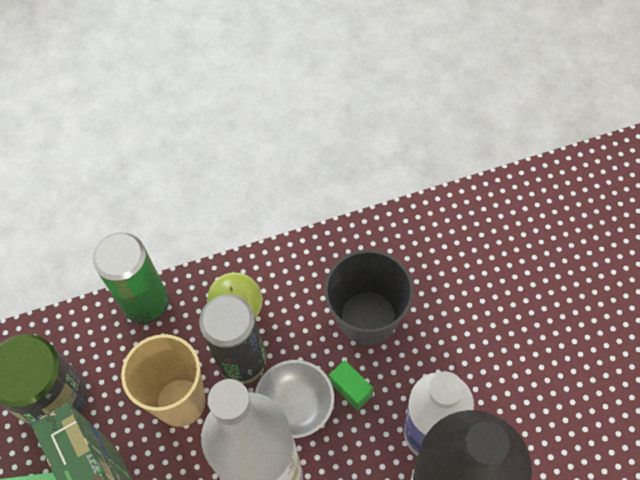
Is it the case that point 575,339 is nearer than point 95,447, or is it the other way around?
point 95,447

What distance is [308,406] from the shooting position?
3.141 feet

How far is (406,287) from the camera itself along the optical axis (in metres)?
0.943

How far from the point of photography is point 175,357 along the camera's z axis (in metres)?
0.926

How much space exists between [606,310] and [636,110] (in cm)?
120.2

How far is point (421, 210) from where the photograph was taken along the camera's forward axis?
105.7 centimetres

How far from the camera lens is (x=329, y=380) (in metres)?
0.948

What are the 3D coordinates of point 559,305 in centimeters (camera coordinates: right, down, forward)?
(26.6, 7.3, 100.0)

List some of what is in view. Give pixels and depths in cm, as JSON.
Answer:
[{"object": "can", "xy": [131, 277], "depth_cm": 89.5}]

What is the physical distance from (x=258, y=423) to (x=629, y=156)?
1.989 feet

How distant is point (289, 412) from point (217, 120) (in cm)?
124.6

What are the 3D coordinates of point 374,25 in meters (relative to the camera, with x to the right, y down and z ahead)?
(0.133, -0.523, 2.195)

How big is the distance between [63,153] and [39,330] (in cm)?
113.6

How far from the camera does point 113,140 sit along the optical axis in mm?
2081

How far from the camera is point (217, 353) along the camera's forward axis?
88.6cm

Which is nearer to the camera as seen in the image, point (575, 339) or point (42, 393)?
point (42, 393)

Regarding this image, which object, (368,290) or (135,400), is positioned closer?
(135,400)

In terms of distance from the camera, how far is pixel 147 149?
206.7 centimetres
